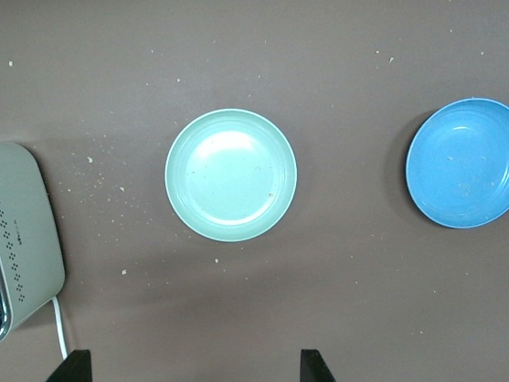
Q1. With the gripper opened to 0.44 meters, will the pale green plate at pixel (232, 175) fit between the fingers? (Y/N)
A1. Y.

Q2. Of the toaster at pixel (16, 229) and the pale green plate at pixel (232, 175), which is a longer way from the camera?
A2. The pale green plate.

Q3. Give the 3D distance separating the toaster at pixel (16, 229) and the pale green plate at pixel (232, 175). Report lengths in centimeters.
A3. 30.6 centimeters.

